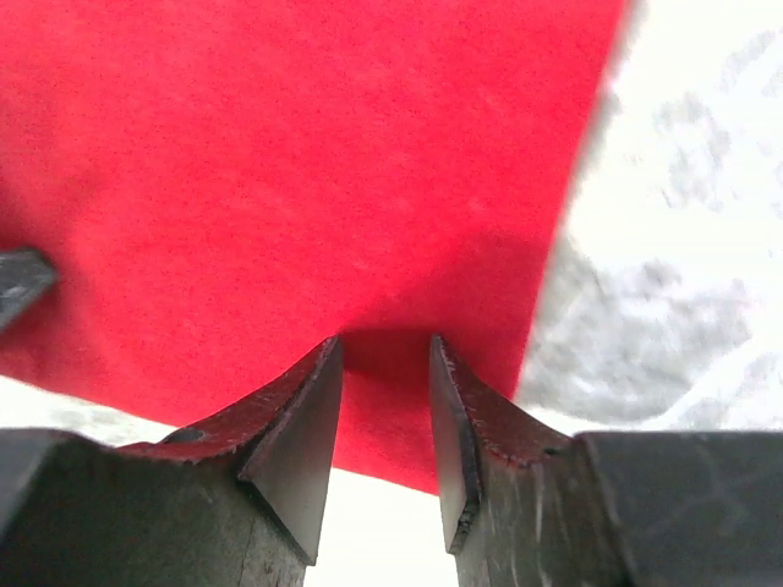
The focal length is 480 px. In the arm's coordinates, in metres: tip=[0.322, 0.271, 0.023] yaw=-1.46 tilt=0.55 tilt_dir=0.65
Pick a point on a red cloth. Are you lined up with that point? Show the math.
Red cloth: pixel (248, 180)
Spot straight below the gripper: (388, 345)
Gap right in the picture ≈ -0.043 m
Gap up in the picture ≈ 0.050 m
Picture right, in the arm's axes = (cos(yaw), sin(yaw)) = (cos(-1.46), sin(-1.46)) = (0.111, -0.994)
Picture up, in the arm's axes = (-sin(yaw), cos(yaw)) = (0.994, 0.111)
Move = gap right × picture right + gap up × picture up = -0.043 × (0.111, -0.994) + 0.050 × (0.994, 0.111) = (0.045, 0.048) m
Target = tip + move = (0.322, 0.271) + (0.045, 0.048) = (0.367, 0.319) m
Distance to move = √(0.045² + 0.048²) = 0.066 m
Lined up (within 0.02 m)? 0.066 ≥ 0.02, so no
